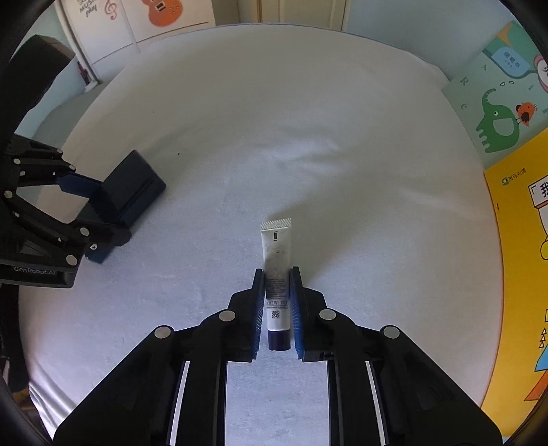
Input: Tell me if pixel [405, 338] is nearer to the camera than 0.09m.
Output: yes
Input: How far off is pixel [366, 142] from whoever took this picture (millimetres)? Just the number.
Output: 166
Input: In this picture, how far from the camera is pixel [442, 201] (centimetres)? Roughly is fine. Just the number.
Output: 15
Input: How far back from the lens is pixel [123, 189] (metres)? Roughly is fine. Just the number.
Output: 0.13
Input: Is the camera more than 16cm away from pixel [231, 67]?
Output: yes
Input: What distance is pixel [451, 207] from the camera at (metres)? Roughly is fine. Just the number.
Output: 0.15
